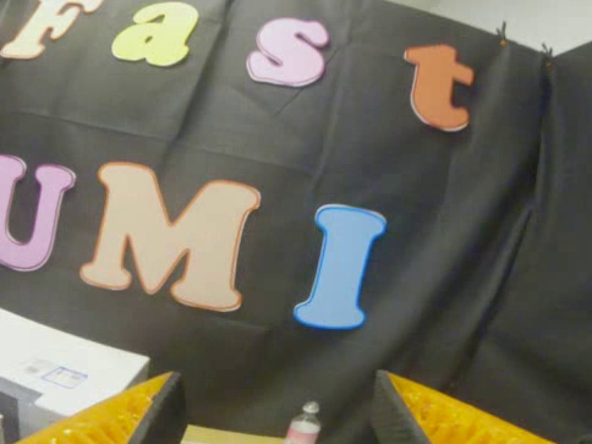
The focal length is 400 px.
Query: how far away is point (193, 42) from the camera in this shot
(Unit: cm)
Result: 87
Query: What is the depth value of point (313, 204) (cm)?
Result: 87
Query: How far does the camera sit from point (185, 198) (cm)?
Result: 83
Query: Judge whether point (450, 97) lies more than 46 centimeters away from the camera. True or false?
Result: true
